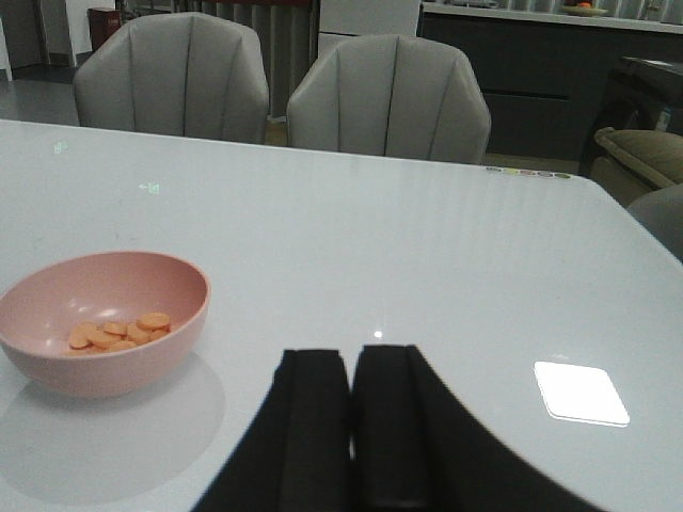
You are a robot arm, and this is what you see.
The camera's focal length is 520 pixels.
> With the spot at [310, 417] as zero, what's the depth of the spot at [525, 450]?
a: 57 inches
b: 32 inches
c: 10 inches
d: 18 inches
c: 10 inches
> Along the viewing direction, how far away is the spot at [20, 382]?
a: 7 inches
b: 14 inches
b: 14 inches
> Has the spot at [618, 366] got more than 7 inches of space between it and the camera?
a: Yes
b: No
a: Yes
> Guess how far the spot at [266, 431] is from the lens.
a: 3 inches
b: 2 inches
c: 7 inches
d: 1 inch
a: 3 inches
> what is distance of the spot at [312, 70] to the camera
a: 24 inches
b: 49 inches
b: 49 inches
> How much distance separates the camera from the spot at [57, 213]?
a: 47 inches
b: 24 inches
b: 24 inches
